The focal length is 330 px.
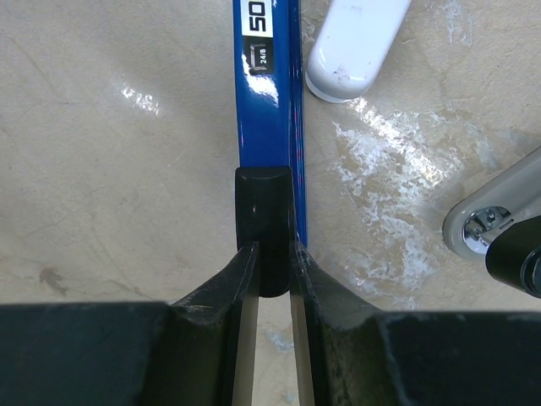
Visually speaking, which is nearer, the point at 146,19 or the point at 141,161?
the point at 146,19

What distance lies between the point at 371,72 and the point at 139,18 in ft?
0.422

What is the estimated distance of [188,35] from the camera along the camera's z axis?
0.174m

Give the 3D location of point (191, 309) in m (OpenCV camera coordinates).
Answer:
(-0.019, 0.022, 0.073)

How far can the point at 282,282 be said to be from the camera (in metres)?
0.143

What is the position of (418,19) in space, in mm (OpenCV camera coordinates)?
(70, -94, 164)

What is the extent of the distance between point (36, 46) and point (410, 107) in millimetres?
207

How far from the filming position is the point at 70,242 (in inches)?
8.49

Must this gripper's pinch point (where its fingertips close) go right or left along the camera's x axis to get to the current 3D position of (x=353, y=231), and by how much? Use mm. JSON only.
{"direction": "right", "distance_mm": 47}

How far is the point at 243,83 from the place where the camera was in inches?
5.32

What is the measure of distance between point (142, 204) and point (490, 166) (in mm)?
203

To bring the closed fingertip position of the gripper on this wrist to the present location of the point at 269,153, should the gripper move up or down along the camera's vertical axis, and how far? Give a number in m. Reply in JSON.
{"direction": "up", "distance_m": 0.040}

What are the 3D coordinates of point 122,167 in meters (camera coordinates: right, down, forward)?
(-0.093, -0.024, 0.198)

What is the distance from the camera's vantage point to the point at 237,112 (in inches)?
5.41

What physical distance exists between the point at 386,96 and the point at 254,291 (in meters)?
0.131

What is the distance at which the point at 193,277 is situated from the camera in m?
0.215

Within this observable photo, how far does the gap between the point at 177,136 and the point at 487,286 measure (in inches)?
8.09

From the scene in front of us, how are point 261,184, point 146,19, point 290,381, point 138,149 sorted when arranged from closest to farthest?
1. point 261,184
2. point 146,19
3. point 138,149
4. point 290,381

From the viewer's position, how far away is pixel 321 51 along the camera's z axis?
0.413 ft

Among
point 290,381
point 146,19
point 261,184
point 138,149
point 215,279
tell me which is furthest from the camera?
point 290,381

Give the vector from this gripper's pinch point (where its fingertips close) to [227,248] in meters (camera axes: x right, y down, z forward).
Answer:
(-0.029, 0.007, 0.058)

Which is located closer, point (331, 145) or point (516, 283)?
point (516, 283)

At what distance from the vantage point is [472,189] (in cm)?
18.5

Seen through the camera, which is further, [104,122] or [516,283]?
[104,122]

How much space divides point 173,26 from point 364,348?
0.189 m

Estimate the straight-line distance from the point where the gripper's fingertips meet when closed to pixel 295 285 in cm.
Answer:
5.0

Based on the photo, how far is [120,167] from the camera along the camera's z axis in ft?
0.651
